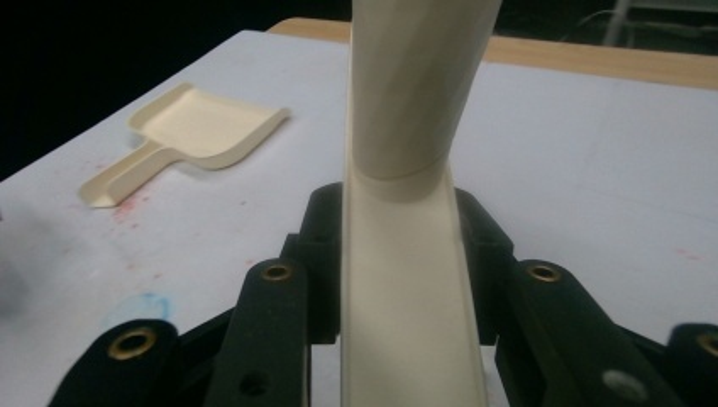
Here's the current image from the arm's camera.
### Tell me how far into the scene point <632, 100> sits, measured from the camera. (in centimetres) Round it.
31 centimeters

### 14 centimeters: is point <249, 182> farther than that from the camera?
yes

### Would point <569, 158> be farther from the viewpoint than point <684, 82>?
no

